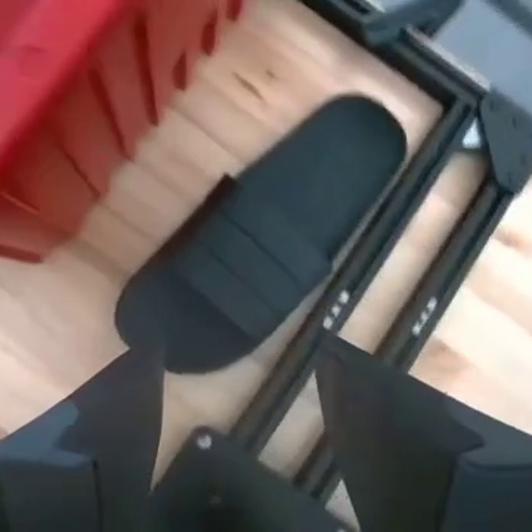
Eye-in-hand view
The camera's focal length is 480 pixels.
fingertips to the black slide located at column 268, row 234: 17.9cm
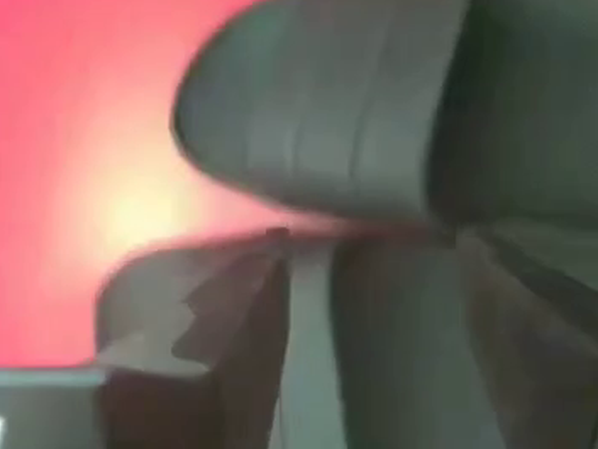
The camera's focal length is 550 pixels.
fingertips to the black slide located at column 503, row 97: 8.8cm
